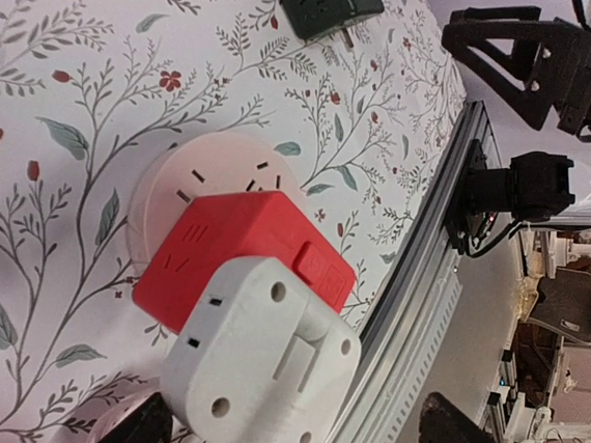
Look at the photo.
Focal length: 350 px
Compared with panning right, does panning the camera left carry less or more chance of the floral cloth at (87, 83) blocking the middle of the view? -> more
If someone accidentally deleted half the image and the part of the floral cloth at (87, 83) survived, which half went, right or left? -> right
